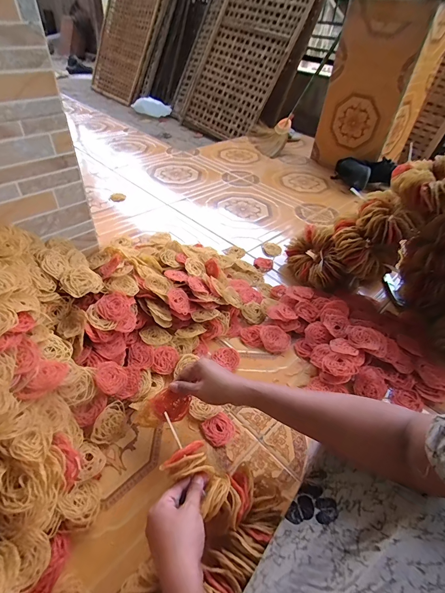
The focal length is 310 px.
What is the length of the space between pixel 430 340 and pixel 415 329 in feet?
0.124

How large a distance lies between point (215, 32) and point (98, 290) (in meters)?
2.237

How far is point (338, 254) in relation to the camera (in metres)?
0.766

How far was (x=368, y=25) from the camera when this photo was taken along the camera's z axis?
116.4 centimetres

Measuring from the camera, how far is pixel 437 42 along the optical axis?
1.114 m

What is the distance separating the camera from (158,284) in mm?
693

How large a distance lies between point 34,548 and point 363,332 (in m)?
0.643

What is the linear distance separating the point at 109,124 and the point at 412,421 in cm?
209.1

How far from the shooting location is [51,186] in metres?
0.572

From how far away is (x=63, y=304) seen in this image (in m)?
0.576

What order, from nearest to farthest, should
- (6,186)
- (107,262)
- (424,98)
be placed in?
1. (6,186)
2. (107,262)
3. (424,98)

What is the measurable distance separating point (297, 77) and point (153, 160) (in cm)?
119.1

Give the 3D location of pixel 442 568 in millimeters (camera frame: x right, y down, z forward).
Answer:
(229, 283, 324)

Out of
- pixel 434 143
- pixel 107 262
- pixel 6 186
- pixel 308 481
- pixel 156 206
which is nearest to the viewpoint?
pixel 308 481

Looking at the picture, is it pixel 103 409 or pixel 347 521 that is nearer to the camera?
pixel 347 521

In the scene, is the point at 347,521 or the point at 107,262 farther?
the point at 107,262

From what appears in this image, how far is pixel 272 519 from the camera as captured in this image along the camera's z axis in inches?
16.63

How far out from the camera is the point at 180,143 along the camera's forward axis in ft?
6.629

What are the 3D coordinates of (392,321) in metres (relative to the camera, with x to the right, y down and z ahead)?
(0.401, 0.059, 0.737)

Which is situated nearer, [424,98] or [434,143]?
[424,98]

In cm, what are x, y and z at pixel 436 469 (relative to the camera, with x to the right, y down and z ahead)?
(22.6, 18.3, 32.9)

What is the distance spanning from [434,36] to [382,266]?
0.969 metres

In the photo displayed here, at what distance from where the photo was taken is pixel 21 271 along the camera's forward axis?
0.502m
